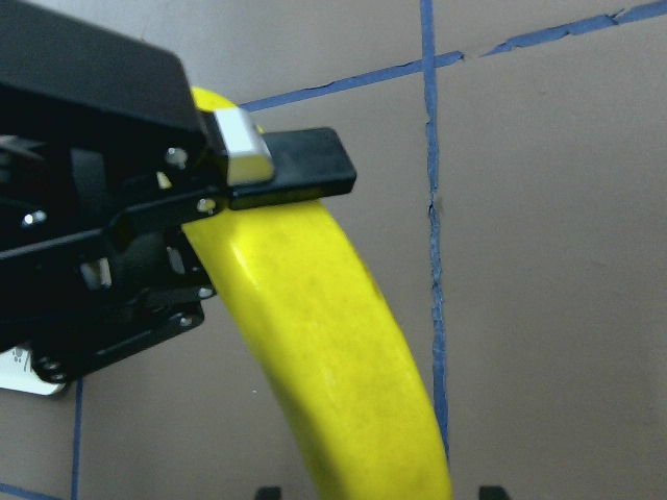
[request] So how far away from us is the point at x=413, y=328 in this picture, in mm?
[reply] About 363 millimetres.
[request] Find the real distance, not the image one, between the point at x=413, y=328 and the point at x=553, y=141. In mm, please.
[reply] Estimated: 166 millimetres.
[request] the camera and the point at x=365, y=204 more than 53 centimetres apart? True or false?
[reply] False.
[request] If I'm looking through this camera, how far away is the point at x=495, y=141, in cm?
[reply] 35.0 centimetres or so.
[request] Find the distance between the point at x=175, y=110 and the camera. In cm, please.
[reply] Close to 11.9 centimetres.
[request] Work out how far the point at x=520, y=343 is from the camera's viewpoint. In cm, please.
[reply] The camera is 32.9 centimetres from the point at x=520, y=343.
